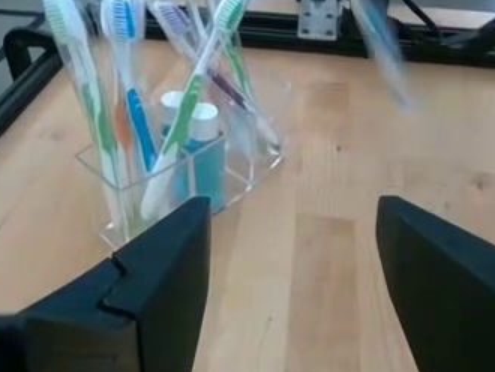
Q1. How far in front of the end effector tip, along its axis, is the round white cap @ (x=204, y=125)? Reply in plain English.
A1. Measured along the approach axis, the fingertips are short of the round white cap @ (x=204, y=125) by 0.234 m.

Q2. Looking at the gripper, is the toothbrush @ (x=228, y=12) off to its left or its right? Reply in plain English.
A2. The side of the gripper that the toothbrush @ (x=228, y=12) is on is the left.

Q3. How far off is the toothbrush @ (x=228, y=12) from whoever took this picture? Reply in plain English.
A3. In camera coordinates, the toothbrush @ (x=228, y=12) has a depth of 0.320 m.

Q4. gripper to the round white cap @ (x=204, y=125): go left or go right? Reply in plain English.
A4. To line up with the round white cap @ (x=204, y=125), the gripper must shift left.

